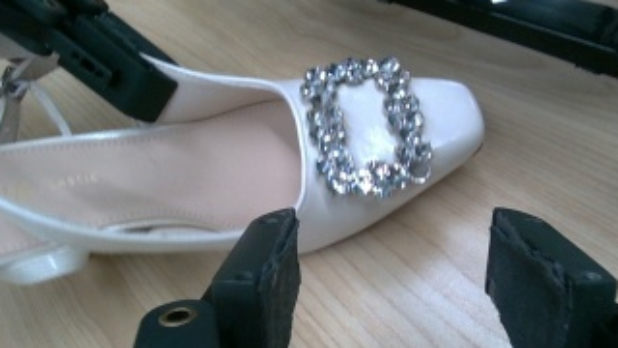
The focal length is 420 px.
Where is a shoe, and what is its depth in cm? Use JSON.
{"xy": [257, 145], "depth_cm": 18.9}
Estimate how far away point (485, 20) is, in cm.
22.1
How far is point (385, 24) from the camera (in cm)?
25.0
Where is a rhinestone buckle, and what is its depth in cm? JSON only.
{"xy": [377, 178], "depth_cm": 14.9}
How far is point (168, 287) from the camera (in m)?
0.19
